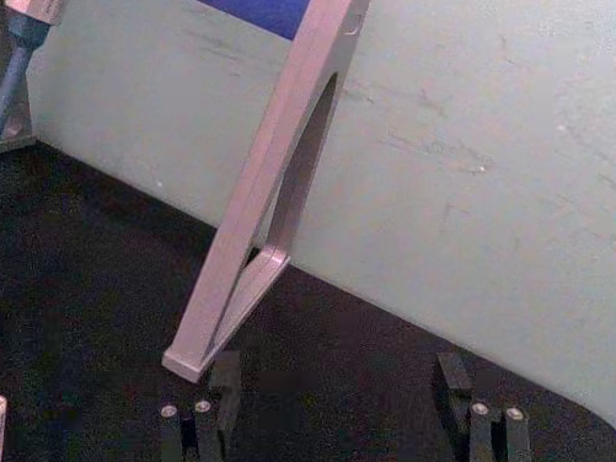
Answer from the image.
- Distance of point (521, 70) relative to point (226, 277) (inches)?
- 10.1 inches
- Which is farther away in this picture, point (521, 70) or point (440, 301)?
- Point (440, 301)
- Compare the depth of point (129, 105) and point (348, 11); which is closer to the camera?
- Point (348, 11)
